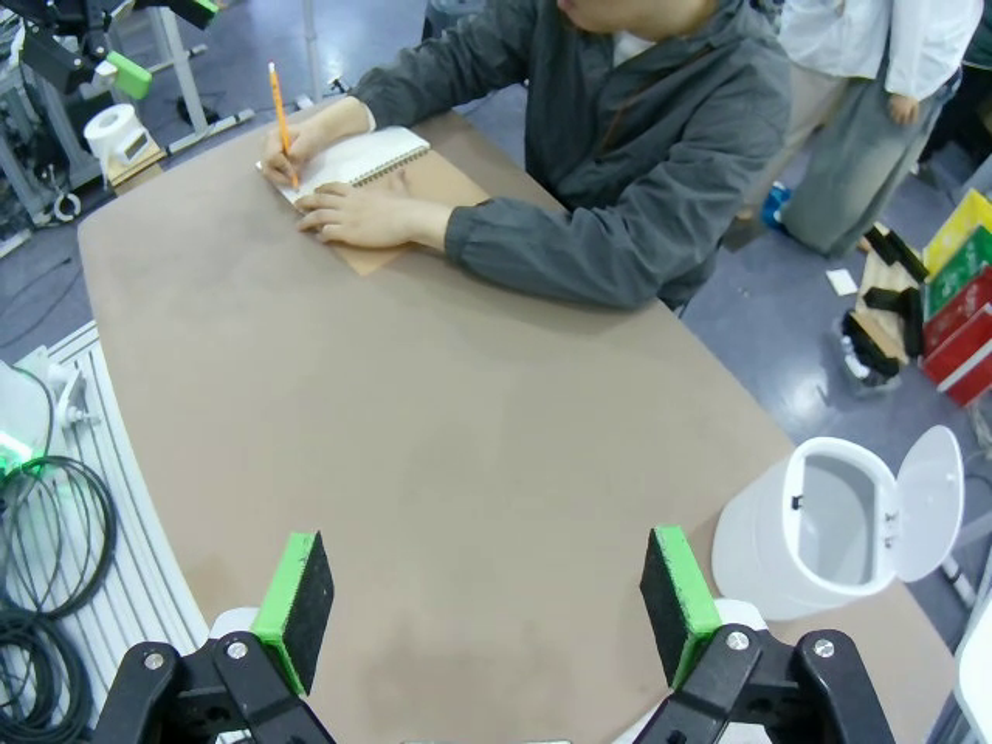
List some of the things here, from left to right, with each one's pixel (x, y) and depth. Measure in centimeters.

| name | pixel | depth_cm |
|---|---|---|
| spiral notebook | [358, 160] | 72.5 |
| white trash bin | [828, 526] | 47.7 |
| yellow box | [944, 236] | 194.3 |
| red box | [961, 366] | 162.0 |
| green box | [975, 254] | 160.6 |
| red box | [978, 293] | 150.0 |

